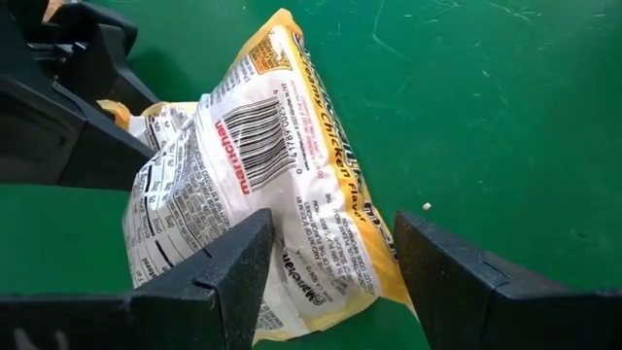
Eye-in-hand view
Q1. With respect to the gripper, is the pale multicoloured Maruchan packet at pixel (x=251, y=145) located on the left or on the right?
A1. Left.

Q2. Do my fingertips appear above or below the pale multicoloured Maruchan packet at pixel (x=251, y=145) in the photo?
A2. Below.

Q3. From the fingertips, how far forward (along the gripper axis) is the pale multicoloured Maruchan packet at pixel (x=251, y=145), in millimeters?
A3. 11 millimeters.

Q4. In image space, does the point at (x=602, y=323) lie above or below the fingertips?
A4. Below.

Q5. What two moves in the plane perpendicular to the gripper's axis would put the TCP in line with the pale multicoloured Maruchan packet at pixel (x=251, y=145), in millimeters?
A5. 31 millimeters left; 27 millimeters up.

